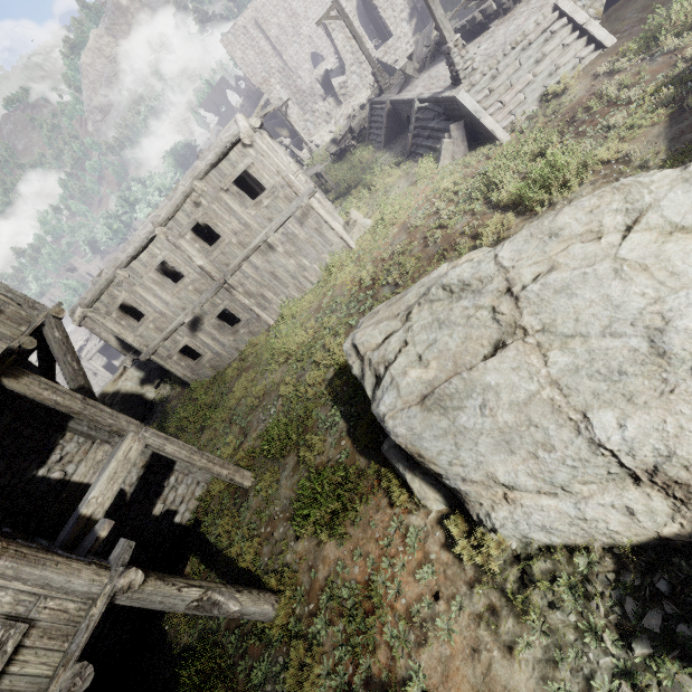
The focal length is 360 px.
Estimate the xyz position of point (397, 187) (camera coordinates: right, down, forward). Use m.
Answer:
(2.15, -6.63, 15.01)

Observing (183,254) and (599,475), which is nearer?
(599,475)

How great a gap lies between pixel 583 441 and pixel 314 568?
5087 mm

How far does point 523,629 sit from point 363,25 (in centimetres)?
5632

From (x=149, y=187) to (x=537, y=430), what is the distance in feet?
312

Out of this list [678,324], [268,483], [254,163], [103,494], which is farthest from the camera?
[254,163]

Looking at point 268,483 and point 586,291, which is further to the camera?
point 268,483

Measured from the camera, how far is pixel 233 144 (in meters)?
11.5

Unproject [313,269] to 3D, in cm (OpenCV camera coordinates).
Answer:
(-129, -301, 1421)

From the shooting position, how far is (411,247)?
11.1 meters

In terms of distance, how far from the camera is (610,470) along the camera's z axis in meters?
3.87

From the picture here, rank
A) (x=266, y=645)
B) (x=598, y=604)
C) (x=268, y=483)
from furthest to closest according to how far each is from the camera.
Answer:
(x=268, y=483)
(x=266, y=645)
(x=598, y=604)

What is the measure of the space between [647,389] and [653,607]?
7.21ft

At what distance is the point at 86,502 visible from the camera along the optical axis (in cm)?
676

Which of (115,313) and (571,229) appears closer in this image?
(571,229)

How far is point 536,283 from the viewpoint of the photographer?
448 centimetres

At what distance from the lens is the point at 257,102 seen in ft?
191

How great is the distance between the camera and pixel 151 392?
802 inches

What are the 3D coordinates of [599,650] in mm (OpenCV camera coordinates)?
(2615, 3135, 3659)

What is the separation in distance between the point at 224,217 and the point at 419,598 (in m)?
12.4

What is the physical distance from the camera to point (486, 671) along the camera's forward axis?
163 inches

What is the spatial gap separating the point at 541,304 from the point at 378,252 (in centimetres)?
871

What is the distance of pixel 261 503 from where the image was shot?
8480 millimetres
